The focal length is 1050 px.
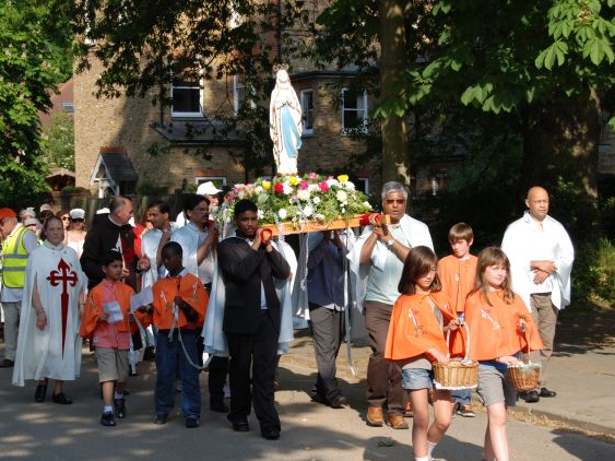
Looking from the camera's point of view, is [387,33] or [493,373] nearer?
[493,373]

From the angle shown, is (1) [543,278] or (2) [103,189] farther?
(2) [103,189]

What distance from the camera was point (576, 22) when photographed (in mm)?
9818

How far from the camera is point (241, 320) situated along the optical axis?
8800 millimetres

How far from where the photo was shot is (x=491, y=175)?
79.8 feet

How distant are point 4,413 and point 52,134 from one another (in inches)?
2262

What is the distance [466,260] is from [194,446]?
10.3 feet

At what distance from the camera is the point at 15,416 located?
9772 mm

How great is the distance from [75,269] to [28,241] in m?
2.35

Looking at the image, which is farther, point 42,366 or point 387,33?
point 387,33

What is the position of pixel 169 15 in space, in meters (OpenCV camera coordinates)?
(-2.46, -3.84, 18.84)

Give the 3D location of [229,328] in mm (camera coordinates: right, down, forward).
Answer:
(-654, 825, 8859)

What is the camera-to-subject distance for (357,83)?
2046cm

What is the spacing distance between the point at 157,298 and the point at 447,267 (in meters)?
2.74

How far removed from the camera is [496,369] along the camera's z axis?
23.3 feet

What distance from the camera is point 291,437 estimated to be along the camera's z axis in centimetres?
885

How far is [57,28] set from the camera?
19.6 m

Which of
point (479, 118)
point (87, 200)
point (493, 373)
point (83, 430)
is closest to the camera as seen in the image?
point (493, 373)

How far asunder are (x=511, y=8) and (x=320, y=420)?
4847 millimetres

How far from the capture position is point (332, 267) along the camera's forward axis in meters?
10.1

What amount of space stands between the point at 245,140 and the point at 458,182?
892 cm

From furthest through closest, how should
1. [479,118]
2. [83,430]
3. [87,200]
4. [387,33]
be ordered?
1. [87,200]
2. [479,118]
3. [387,33]
4. [83,430]

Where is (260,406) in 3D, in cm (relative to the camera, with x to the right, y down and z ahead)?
(-39, 148, 879)
